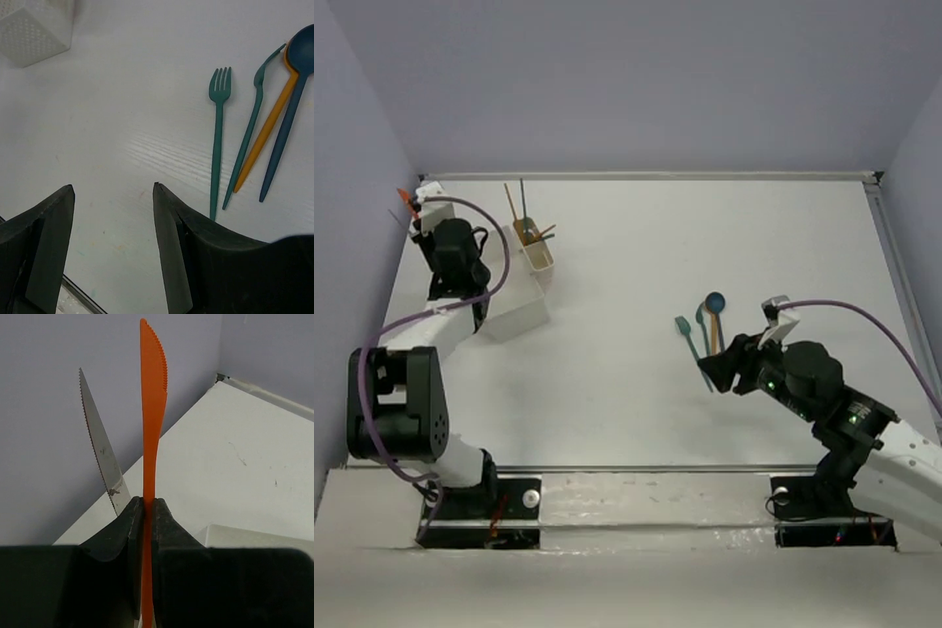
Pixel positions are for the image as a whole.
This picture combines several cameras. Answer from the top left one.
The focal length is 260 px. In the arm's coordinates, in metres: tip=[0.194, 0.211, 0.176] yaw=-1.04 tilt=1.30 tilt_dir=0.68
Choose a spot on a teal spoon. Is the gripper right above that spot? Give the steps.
Teal spoon: pixel (300, 74)
Going straight down, the gripper lands at: (190, 222)
Error right in the picture ~ 0.127 m
Error up in the picture ~ 0.127 m
Picture right, in the arm's axes = (cos(yaw), sin(yaw)) = (cos(-1.04), sin(-1.04)) = (0.506, -0.862)
Picture up, in the arm's axes = (-sin(yaw), cos(yaw)) = (0.862, 0.506)
Move = error right * picture right + error up * picture up = 0.127 * (0.506, -0.862) + 0.127 * (0.862, 0.506) = (0.174, -0.045) m
Goal = tip + move = (0.194, 0.211) + (0.174, -0.045) = (0.368, 0.166) m
Distance to move = sqrt(0.174**2 + (-0.045)**2) = 0.180 m
Lined up (within 0.02 m)? 0.180 >= 0.02, so no
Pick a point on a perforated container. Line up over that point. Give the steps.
Perforated container: pixel (24, 24)
Going straight down, the gripper lands at: (190, 222)
Error right in the picture ~ -0.197 m
Error up in the picture ~ 0.301 m
Picture right, in the arm's axes = (cos(yaw), sin(yaw)) = (cos(-1.04), sin(-1.04)) = (0.506, -0.862)
Picture up, in the arm's axes = (-sin(yaw), cos(yaw)) = (0.862, 0.506)
Move = error right * picture right + error up * picture up = -0.197 * (0.506, -0.862) + 0.301 * (0.862, 0.506) = (0.160, 0.322) m
Goal = tip + move = (0.194, 0.211) + (0.160, 0.322) = (0.354, 0.533) m
Distance to move = sqrt(0.160**2 + 0.322**2) = 0.360 m
Lined up before the move (within 0.02 m)? 0.360 >= 0.02, so no
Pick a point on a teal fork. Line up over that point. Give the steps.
Teal fork: pixel (217, 128)
Going straight down, the gripper lands at: (190, 222)
Error right in the picture ~ 0.043 m
Error up in the picture ~ 0.094 m
Picture right, in the arm's axes = (cos(yaw), sin(yaw)) = (cos(-1.04), sin(-1.04)) = (0.506, -0.862)
Picture up, in the arm's axes = (-sin(yaw), cos(yaw)) = (0.862, 0.506)
Move = error right * picture right + error up * picture up = 0.043 * (0.506, -0.862) + 0.094 * (0.862, 0.506) = (0.103, 0.010) m
Goal = tip + move = (0.194, 0.211) + (0.103, 0.010) = (0.297, 0.221) m
Distance to move = sqrt(0.103**2 + 0.010**2) = 0.103 m
Lined up before the move (within 0.02 m)? 0.103 >= 0.02, so no
